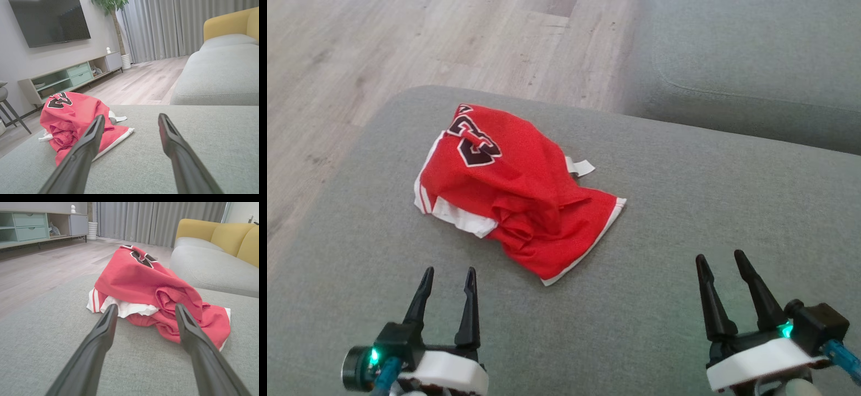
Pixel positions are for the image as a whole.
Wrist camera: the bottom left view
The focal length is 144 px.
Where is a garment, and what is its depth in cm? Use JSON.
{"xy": [148, 287], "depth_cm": 23.4}
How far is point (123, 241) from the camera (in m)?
3.40
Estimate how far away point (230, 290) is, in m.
0.61
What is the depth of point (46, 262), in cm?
152.0
